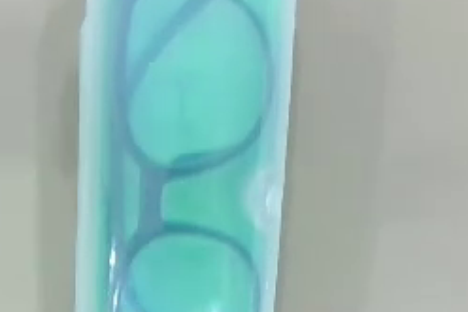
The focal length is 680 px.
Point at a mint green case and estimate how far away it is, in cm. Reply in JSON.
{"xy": [180, 186], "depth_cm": 19.9}
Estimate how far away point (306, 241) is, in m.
0.23
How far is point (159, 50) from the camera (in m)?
0.19
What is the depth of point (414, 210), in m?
0.23
